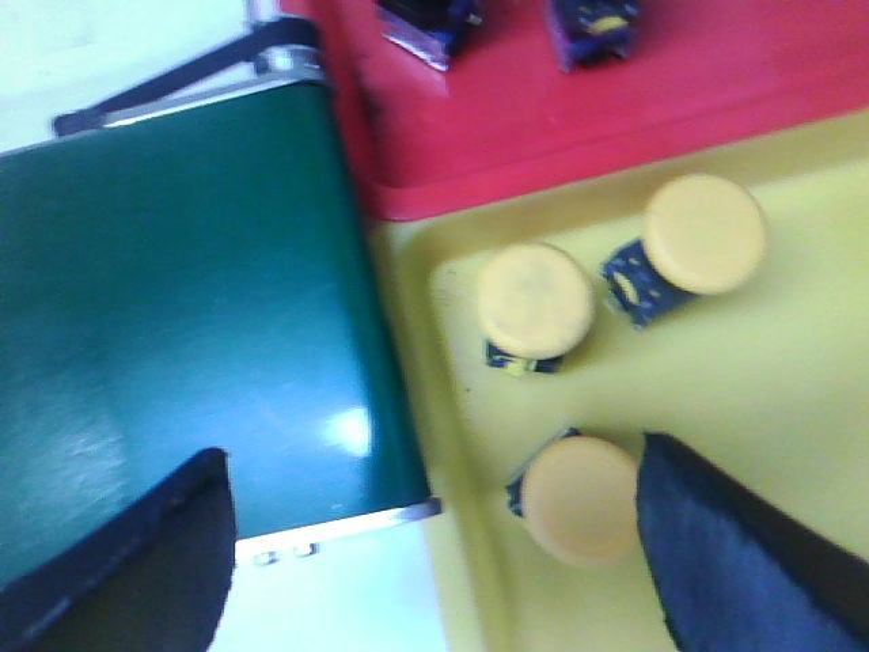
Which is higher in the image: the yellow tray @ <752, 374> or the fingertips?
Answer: The yellow tray @ <752, 374>.
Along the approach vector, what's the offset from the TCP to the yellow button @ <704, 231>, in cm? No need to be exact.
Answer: 11 centimetres.
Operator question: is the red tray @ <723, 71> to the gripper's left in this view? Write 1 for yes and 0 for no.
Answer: 0
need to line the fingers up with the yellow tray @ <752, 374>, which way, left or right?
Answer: Right.
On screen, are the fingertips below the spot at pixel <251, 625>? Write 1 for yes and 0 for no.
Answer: 0.
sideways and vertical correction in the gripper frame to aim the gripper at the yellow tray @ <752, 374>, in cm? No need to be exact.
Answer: 13 centimetres to the right; 5 centimetres down.
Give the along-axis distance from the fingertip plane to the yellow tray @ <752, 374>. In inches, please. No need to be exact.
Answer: 6 inches.
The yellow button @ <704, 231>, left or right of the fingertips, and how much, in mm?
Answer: 83 millimetres to the right.
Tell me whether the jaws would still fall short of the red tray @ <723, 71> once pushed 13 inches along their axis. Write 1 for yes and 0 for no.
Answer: 0
